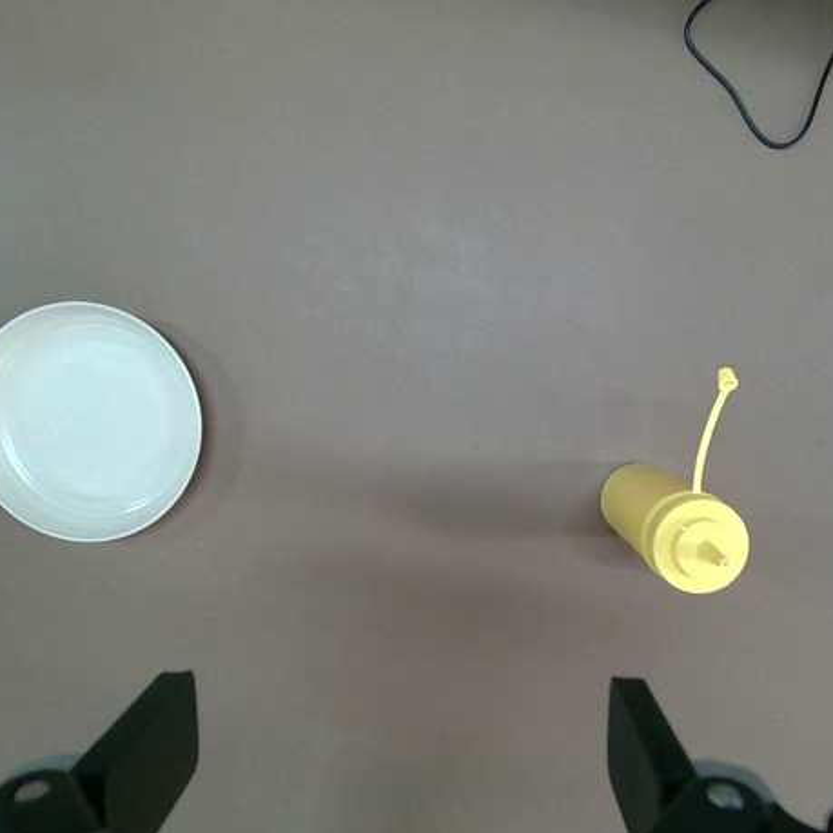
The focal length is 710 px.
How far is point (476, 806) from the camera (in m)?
0.63
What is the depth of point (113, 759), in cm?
11.6
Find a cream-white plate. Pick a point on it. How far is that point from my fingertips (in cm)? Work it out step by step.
Where the fingertips would meet: at (408, 694), depth ~ 16.4 cm
Cream-white plate: at (80, 403), depth ~ 59.1 cm
Ahead = object depth - fingertip depth = 59.1 - 16.4 = 42.7 cm
Right of the fingertips ~ -30.5 cm
Down from the fingertips ~ -8.9 cm
Distance = sqrt(ahead**2 + right**2 + down**2) = sqrt(42.7**2 + (-30.5)**2 + (-8.9)**2) = 53.2 cm
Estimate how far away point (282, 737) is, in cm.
62.5
